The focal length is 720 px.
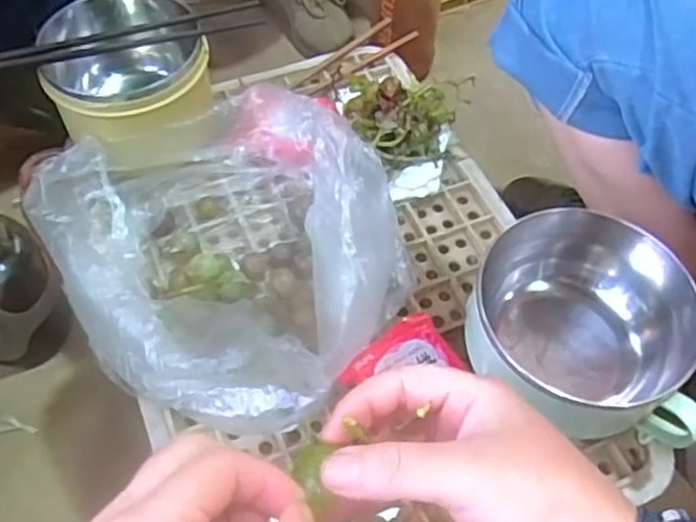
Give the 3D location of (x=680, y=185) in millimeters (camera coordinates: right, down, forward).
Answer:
(276, -62, 592)

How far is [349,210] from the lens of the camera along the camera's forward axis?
0.489m

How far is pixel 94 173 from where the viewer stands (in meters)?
0.606

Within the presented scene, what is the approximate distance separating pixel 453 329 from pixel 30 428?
1.711 feet

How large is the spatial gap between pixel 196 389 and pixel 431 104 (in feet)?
1.121

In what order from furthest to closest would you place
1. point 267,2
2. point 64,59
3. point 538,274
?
point 267,2 > point 64,59 > point 538,274

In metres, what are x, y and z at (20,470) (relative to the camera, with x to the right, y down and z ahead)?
(-0.364, 0.233, 0.801)

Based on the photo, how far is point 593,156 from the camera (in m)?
0.617

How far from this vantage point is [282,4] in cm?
119.6

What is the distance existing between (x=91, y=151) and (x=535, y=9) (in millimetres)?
386

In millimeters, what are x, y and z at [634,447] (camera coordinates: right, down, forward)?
(209, 136, 521)

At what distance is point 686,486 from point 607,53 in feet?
1.672

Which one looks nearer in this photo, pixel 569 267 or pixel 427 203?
pixel 569 267

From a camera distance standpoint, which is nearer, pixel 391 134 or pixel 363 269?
pixel 363 269

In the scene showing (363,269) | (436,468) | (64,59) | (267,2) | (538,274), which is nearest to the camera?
(436,468)

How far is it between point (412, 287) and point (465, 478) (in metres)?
0.344

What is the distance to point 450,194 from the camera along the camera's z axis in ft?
2.169

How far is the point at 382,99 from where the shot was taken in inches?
25.00

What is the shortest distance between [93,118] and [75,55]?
67 mm

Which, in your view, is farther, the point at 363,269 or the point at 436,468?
the point at 363,269

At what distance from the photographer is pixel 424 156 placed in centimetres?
65.6

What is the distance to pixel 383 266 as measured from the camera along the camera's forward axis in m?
0.512

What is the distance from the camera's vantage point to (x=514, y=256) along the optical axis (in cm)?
49.8
